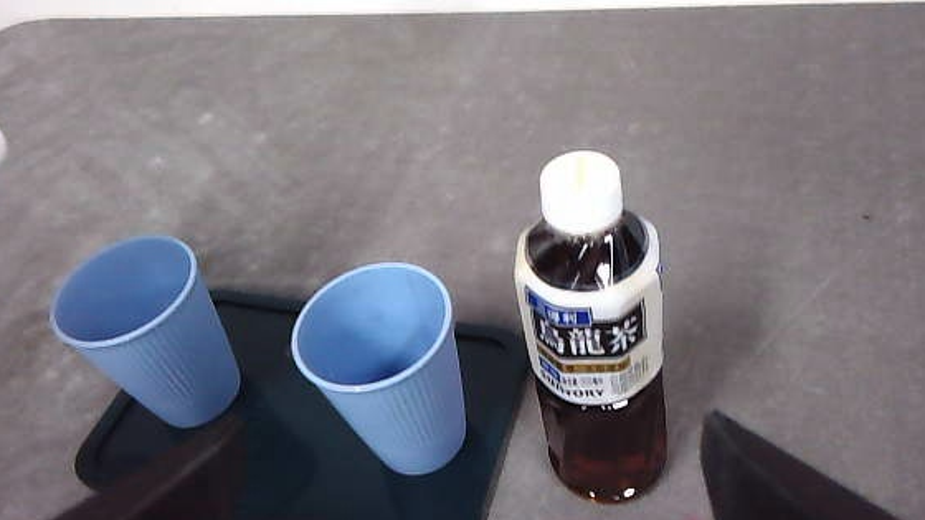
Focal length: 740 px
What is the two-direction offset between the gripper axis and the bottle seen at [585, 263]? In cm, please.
Right by 4.3 centimetres; down by 3.2 centimetres

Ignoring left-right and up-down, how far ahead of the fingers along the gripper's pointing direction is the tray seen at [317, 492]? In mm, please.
~248 millimetres

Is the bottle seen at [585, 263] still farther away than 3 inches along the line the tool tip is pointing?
Yes

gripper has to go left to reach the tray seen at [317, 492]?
Yes

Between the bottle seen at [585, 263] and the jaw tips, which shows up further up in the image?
The bottle seen at [585, 263]

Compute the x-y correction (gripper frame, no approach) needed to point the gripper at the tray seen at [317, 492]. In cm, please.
Left by 8.9 centimetres; down by 20.8 centimetres

